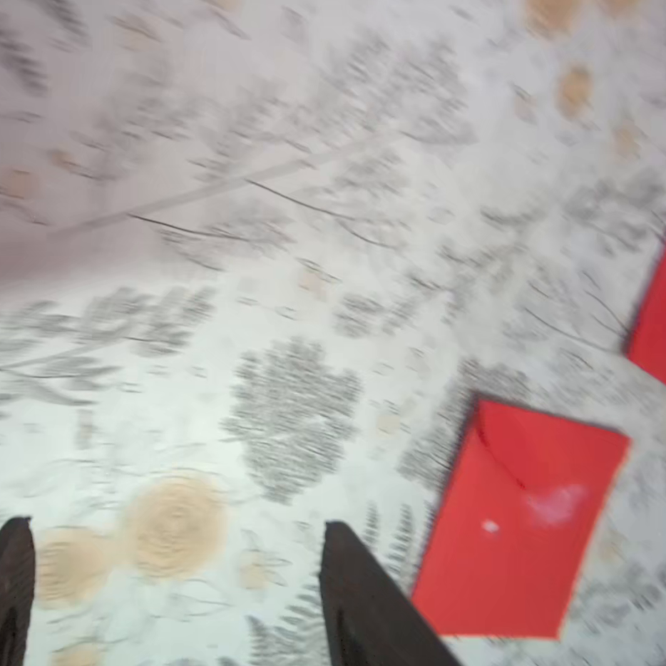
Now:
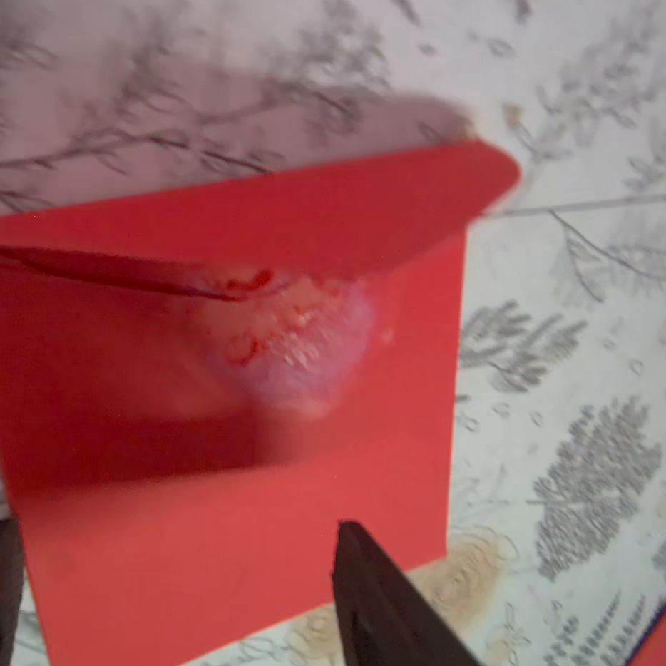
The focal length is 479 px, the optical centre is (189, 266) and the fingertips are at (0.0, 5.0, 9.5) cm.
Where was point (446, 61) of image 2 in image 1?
out of view
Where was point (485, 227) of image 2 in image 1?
[75, 239]
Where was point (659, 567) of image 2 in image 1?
[411, 476]
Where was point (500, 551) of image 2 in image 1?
[213, 486]
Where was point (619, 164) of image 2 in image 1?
[183, 166]
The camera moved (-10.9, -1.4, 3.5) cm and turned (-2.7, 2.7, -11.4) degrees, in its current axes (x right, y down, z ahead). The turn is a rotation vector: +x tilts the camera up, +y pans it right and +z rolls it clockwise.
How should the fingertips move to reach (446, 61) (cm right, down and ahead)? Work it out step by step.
Same point in image 1: out of view, so can't triangulate
Depth by eye ≈ 9.6 cm
Right of the camera ≈ 5.2 cm
Down from the camera ≈ -3.9 cm
Offset = (right, down, depth) - fingertips = (5.2, -3.9, 9.6) - (0.0, 5.0, 9.5) = (5.2, -8.9, 0.1) cm
Would closing now pinch that exact spot? no
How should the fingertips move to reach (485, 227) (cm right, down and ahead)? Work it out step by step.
Same point in image 1: (75, 239)
Lens distortion: small
Corrected for the turn = (75, 239) rotated by (2.7, -2.7, 11.4) degrees = (60, 191)
Parallax in x = 60 - 485 = -425 px
Pixels from centre = 60 - 189 = -129 px
Depth = (focal length · move right - pixels from centre · move ahead) / parallax = (479 · (-10.9) - (-129) · 3.5) / (-425) = (-5221.1 - (-451.5)) / (-425) = -4769.6 / (-425) = 11.2 cm
Right of the camera = (x - centre x) · depth / focal length = (485 - 189) · 11.2 / 479 = 6.9 cm
Down from the camera = (y - centre y) · depth / focal length = (227 - 266) · 11.2 / 479 = -0.9 cm
Offset = (right, down, depth) - fingertips = (6.9, -0.9, 11.2) - (0.0, 5.0, 9.5) = (6.9, -5.9, 1.7) cm
Would closing now pinch that exact spot? no
